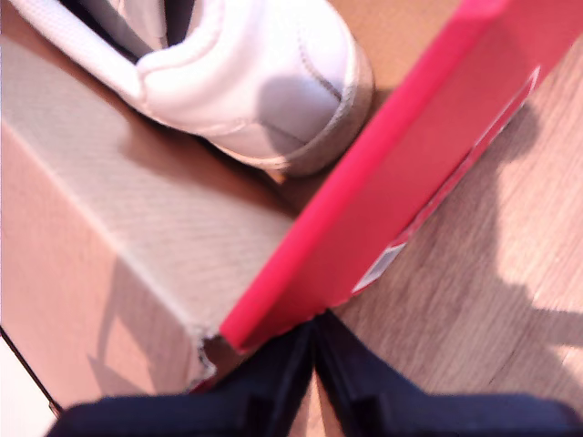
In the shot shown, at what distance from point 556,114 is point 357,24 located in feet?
0.30

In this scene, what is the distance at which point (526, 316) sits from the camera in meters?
0.16

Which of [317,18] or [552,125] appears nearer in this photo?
[317,18]

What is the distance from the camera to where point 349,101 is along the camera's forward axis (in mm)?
145

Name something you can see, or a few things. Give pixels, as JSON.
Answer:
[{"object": "red shoebox", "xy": [410, 174]}]

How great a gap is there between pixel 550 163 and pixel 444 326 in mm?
76

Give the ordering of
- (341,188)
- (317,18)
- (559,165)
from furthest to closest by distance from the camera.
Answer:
1. (559,165)
2. (317,18)
3. (341,188)

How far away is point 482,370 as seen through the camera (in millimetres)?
167

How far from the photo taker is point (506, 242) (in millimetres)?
164

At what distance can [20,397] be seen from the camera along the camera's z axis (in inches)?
11.26

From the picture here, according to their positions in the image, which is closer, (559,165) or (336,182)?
(336,182)

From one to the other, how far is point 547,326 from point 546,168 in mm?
60

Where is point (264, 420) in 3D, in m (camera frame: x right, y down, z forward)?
(-0.006, 0.031, 0.066)

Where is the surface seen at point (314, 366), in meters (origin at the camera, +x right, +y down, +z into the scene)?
(0.004, 0.040, 0.119)

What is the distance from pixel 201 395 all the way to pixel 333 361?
0.04m

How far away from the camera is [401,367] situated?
18.1 cm

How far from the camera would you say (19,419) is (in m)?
0.29

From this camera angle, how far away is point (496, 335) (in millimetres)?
165
